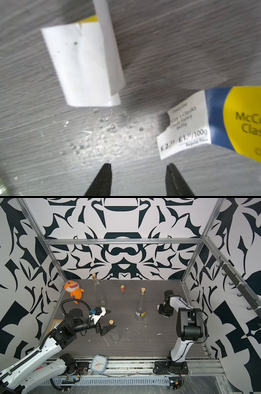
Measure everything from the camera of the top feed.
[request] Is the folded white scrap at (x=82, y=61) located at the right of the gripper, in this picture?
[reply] No
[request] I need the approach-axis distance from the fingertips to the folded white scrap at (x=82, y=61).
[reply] 0.009 m
